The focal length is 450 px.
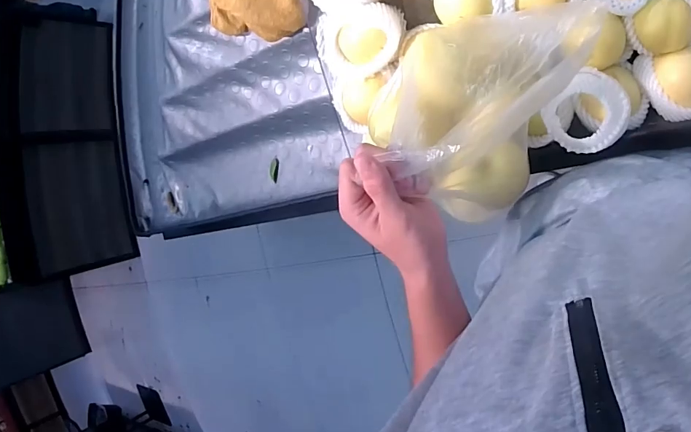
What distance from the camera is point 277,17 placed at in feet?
1.981

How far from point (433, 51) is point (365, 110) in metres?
0.175

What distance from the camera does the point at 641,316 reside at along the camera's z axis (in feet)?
0.730

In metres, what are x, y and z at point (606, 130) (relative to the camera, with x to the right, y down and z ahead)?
(0.281, -0.092, 0.422)

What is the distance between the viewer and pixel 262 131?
823mm

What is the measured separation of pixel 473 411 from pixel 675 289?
0.146m

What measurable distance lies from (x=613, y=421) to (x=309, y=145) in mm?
670

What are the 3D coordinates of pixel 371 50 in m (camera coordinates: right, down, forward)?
(0.027, -0.209, 0.544)

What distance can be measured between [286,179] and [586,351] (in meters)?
0.657

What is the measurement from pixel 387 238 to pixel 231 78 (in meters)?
0.546

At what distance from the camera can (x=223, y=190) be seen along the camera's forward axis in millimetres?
905

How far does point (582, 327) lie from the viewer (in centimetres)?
24.0

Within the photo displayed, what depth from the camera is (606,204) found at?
35.7 centimetres

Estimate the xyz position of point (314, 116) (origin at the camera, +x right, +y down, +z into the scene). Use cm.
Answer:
(-5.6, -16.4, 74.3)

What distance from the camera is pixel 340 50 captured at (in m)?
0.565

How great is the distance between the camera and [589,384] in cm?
20.2

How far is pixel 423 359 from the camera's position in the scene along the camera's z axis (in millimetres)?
429
